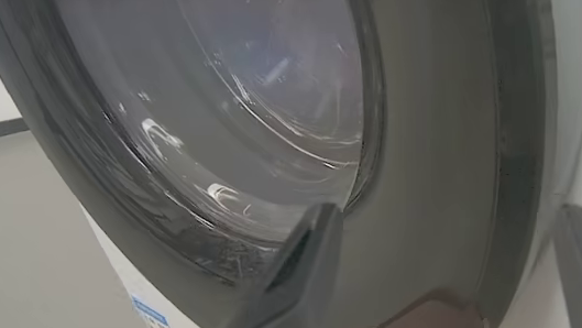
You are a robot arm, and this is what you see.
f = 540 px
proximity winner the surface at (8, 146) vs the surface at (511, 119) = the surface at (511, 119)
proximity winner the surface at (15, 200) vs the surface at (91, 324) = the surface at (91, 324)
proximity winner the surface at (494, 150) vs the surface at (135, 223) = the surface at (494, 150)
